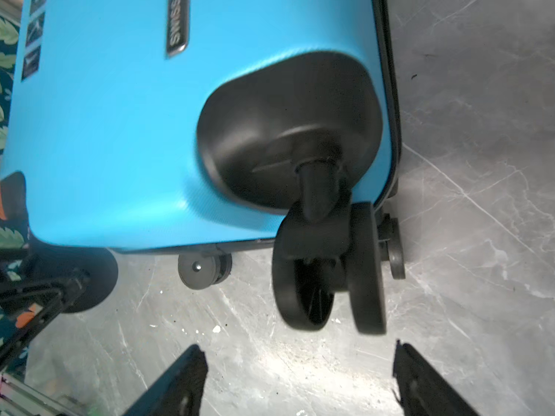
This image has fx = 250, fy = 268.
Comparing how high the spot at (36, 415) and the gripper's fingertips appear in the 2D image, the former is lower.
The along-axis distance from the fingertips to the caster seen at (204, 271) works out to 0.200 m.
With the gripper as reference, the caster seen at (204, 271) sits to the left.
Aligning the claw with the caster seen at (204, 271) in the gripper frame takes 0.115 m to the left and 0.122 m down.
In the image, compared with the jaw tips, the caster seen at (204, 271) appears higher.
